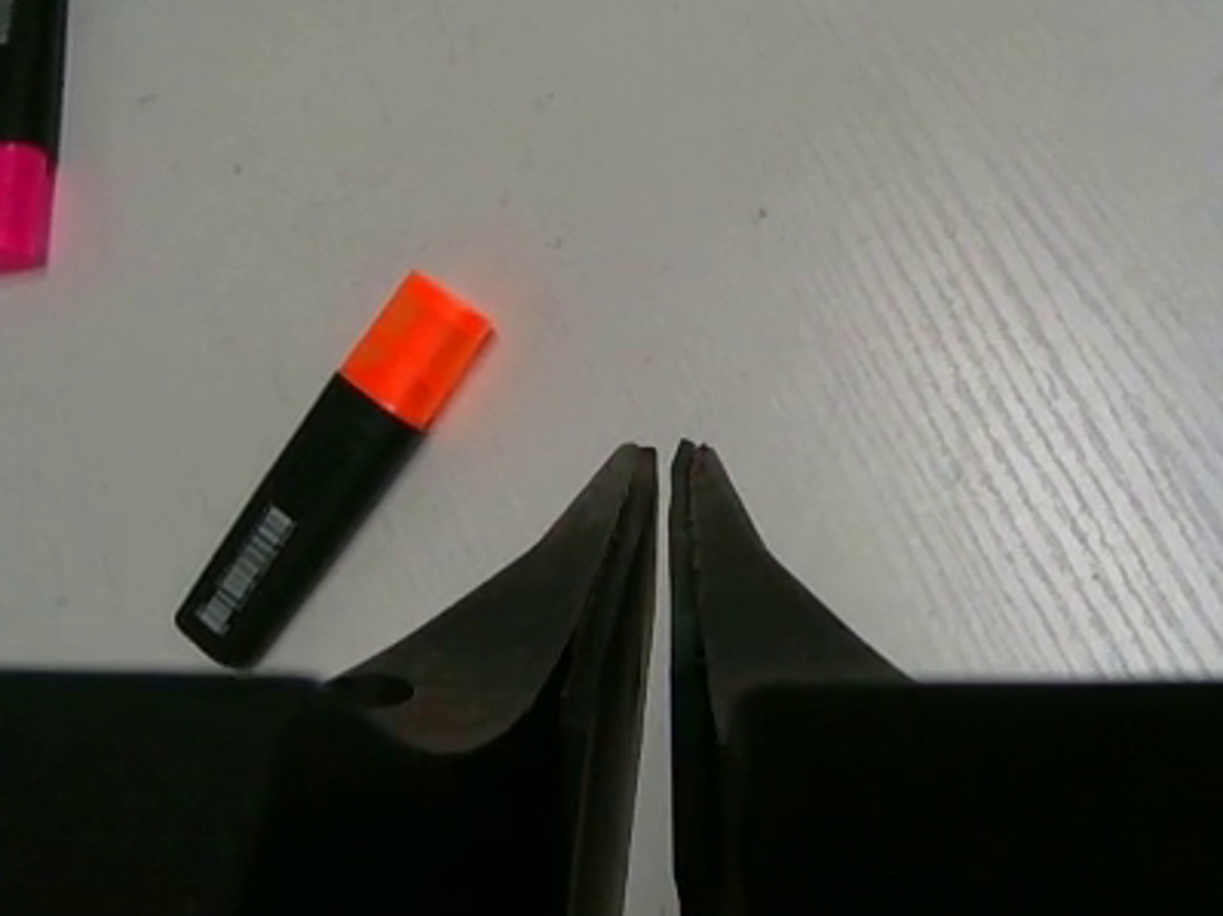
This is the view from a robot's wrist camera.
narrower than 5 centimeters, the orange cap at column 412, row 356?
a. Yes b. No
Answer:
a
Checking: how far is the orange cap at column 412, row 356 from my camera right now?
a. 43.6 centimeters b. 29.6 centimeters c. 20.2 centimeters d. 64.0 centimeters
Answer:
b
In the real world, how wide is the orange highlighter at column 369, row 418?
Answer:
2.6 centimeters
The length of the orange highlighter at column 369, row 418 is what?
a. 6.9 centimeters b. 10.4 centimeters c. 4.6 centimeters
Answer:
b
I'm trying to tell which is farther from the camera, the pink highlighter at column 10, row 117 or the orange highlighter at column 369, row 418.
a. the pink highlighter b. the orange highlighter
Answer:
a
